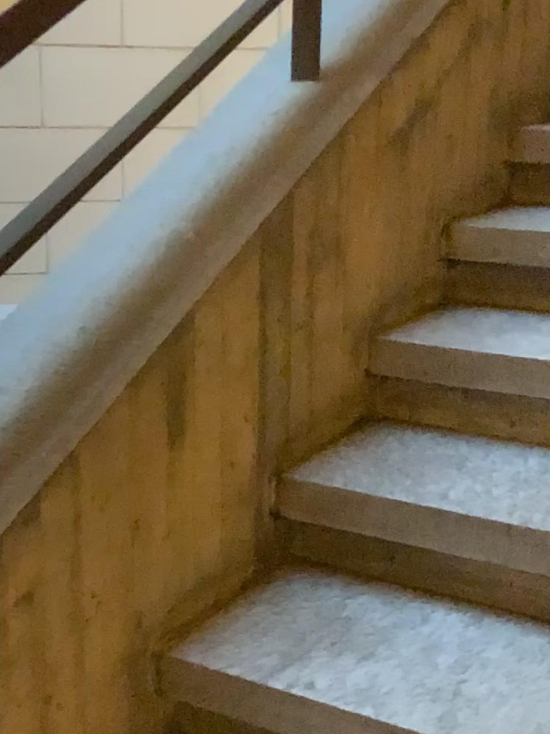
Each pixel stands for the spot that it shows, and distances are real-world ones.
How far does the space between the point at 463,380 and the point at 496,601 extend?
1.40ft

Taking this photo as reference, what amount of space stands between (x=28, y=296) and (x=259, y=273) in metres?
0.33

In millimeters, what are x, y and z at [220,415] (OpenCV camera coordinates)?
(-75, 66, 1643)

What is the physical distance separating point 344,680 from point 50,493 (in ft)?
1.48

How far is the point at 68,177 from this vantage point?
1.50m

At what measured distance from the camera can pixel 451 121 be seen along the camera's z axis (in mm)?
2250

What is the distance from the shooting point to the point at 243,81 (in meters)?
1.98

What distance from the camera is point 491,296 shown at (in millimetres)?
2228

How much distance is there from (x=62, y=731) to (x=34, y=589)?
0.21 m

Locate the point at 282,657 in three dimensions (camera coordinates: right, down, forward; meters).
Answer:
(0.01, 0.38, 1.54)

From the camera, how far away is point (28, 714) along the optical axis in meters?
1.33

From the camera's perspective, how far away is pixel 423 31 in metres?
2.12

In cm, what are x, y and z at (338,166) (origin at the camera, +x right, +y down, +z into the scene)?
(10, -31, 186)

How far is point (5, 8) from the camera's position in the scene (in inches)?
50.1

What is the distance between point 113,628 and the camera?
1472 mm

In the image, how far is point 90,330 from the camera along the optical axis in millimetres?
1510
